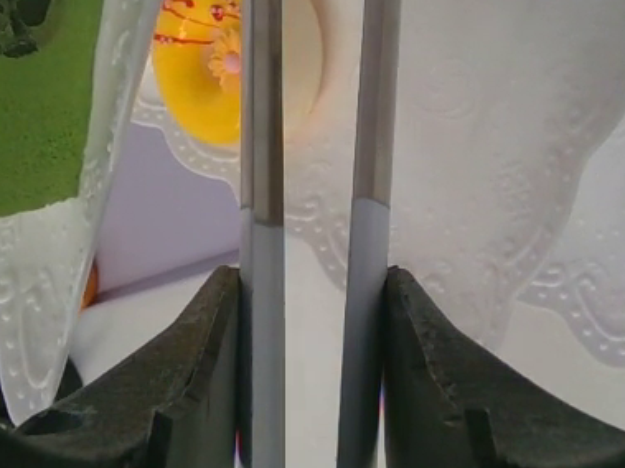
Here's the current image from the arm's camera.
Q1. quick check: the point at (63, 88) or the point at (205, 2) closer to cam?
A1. Closer: the point at (63, 88)

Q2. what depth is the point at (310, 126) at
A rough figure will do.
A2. Around 237 millimeters.

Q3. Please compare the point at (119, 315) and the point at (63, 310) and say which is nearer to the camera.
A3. Going with the point at (63, 310).

